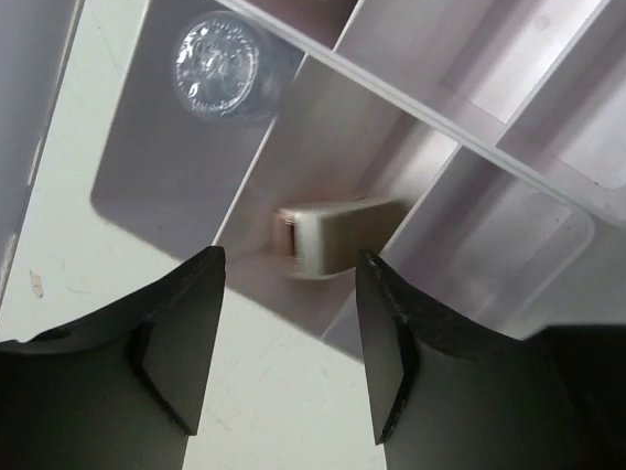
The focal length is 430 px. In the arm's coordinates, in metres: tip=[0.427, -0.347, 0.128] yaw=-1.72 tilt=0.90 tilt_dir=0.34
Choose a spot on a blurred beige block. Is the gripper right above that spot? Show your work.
Blurred beige block: pixel (340, 236)
Where the gripper would land: (308, 250)
Error right in the picture ≈ 0.008 m
Error up in the picture ≈ 0.005 m
Picture right, in the arm's axes = (cos(yaw), sin(yaw)) = (cos(-1.72), sin(-1.72)) = (-0.149, -0.989)
Picture up, in the arm's axes = (-sin(yaw), cos(yaw)) = (0.989, -0.149)
Move = error right * picture right + error up * picture up = 0.008 * (-0.149, -0.989) + 0.005 * (0.989, -0.149) = (0.004, -0.009) m
Goal = tip + move = (0.427, -0.347) + (0.004, -0.009) = (0.431, -0.356) m
Distance to move = sqrt(0.004^2 + (-0.009)^2) = 0.010 m
Lined up (within 0.02 m)? 0.010 < 0.02, so yes
